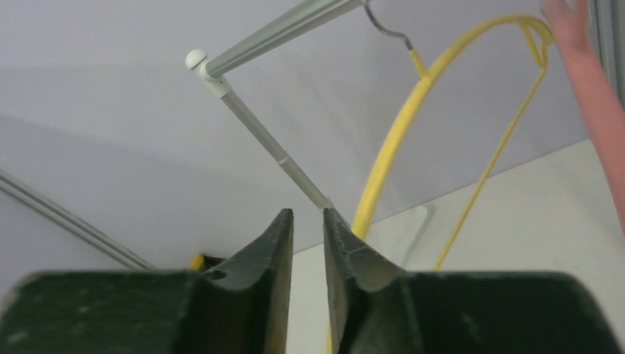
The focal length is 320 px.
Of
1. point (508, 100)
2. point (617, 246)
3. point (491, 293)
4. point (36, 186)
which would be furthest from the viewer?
point (36, 186)

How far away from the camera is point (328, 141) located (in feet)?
2.212

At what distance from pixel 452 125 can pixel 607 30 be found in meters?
0.258

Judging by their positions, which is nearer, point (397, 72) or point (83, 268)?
point (397, 72)

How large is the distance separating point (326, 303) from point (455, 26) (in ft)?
1.987

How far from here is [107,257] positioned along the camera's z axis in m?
0.907

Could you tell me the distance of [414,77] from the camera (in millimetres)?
575

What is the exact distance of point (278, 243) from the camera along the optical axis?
0.098 meters

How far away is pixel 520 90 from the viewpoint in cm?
57.8

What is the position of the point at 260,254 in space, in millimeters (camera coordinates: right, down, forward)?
(-14, 22, 90)

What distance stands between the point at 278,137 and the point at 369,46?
10.06 inches

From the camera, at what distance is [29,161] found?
0.750 m

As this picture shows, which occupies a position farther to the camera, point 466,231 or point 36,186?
point 36,186

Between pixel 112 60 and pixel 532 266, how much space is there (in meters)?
0.829

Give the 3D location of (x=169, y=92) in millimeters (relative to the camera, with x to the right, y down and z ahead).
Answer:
(-276, -168, 621)

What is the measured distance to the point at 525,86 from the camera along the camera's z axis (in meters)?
0.574

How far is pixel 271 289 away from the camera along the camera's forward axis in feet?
0.218
